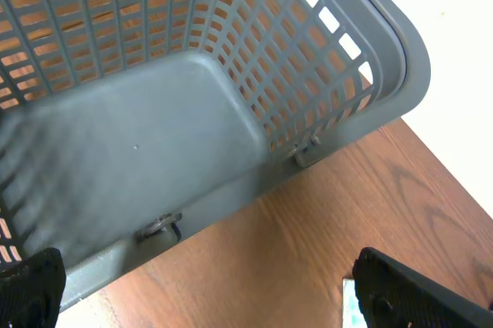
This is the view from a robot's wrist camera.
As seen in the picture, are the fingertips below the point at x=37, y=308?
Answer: no
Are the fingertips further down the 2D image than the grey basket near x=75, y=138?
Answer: yes
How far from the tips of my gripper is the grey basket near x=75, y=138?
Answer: 39.9 centimeters
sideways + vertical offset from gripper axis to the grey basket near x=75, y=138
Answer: left 18.7 centimeters, down 9.9 centimeters
